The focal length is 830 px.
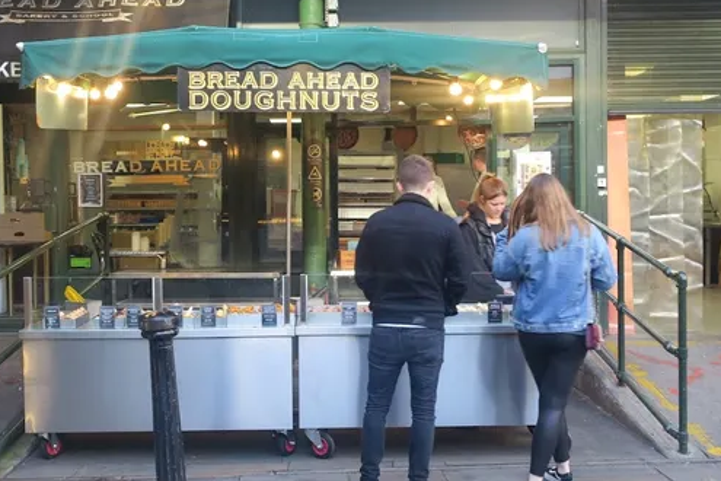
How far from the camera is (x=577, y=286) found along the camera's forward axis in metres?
4.48

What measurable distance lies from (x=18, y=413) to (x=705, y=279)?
986cm

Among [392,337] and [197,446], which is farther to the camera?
[197,446]

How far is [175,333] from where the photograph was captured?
3.99 m

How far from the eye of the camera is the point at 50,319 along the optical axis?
5.25m

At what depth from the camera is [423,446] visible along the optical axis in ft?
14.3

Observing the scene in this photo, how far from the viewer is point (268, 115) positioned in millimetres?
8461

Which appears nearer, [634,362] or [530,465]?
[530,465]

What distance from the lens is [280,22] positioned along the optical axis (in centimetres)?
788

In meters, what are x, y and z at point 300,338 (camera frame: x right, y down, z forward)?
(-0.38, 0.62, 5.25)

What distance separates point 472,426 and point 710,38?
4.86 m

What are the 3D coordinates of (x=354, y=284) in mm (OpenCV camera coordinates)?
(-38, 286, 5356)

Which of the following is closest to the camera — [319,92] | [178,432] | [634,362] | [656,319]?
[178,432]

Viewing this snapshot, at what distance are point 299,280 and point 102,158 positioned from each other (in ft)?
14.0

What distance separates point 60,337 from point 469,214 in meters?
2.83

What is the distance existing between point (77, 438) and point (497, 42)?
3.92 meters

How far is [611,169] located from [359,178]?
2.51 metres

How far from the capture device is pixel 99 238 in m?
8.35

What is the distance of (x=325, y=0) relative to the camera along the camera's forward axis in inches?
309

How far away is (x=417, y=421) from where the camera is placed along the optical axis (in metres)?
4.39

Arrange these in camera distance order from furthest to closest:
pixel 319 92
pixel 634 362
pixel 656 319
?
pixel 656 319
pixel 634 362
pixel 319 92

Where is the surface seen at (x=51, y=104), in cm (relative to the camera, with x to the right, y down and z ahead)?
(-219, -97, 587)

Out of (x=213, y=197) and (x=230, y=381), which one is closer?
(x=230, y=381)
